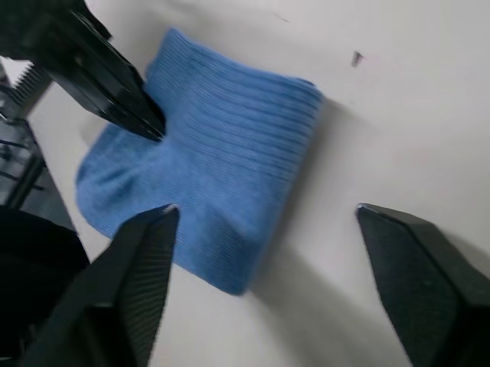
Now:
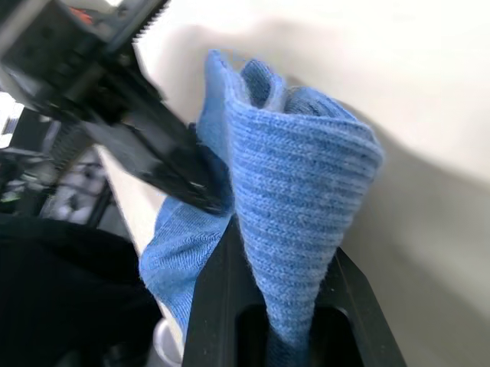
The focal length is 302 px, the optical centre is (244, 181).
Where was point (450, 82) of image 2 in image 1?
[325, 62]
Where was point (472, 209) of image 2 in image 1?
[328, 147]
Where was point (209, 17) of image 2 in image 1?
out of view
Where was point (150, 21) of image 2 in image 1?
out of view
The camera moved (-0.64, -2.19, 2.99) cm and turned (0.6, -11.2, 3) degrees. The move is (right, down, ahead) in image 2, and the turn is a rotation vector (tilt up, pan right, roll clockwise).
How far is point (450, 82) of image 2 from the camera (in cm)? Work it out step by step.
Match in image 1: (325, 62)
Lens distortion: small
With the camera's turn undone = (325, 62) rotated by (-0.6, 11.2, -3) degrees = (385, 51)
Disparity in x = 385 - 450 = -65 px
Pixels from centre = 385 - 244 = 141 px
Depth = (focal length * move right - pixels from centre * move ahead) / disparity = (302 * (-0.64) - 141 * 2.99) / (-65) = (-193.28 - 421.59) / (-65) = -614.87 / (-65) = 9.5 cm
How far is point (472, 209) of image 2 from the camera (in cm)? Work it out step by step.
Match in image 1: (328, 147)
Lens distortion: small
With the camera's turn undone = (328, 147) rotated by (-0.6, 11.2, -3) degrees = (394, 141)
Disparity in x = 394 - 472 = -78 px
Pixels from centre = 394 - 244 = 150 px
Depth = (focal length * move right - pixels from centre * move ahead) / disparity = (302 * (-0.64) - 150 * 2.99) / (-78) = (-193.28 - 448.5) / (-78) = -641.78 / (-78) = 8.2 cm
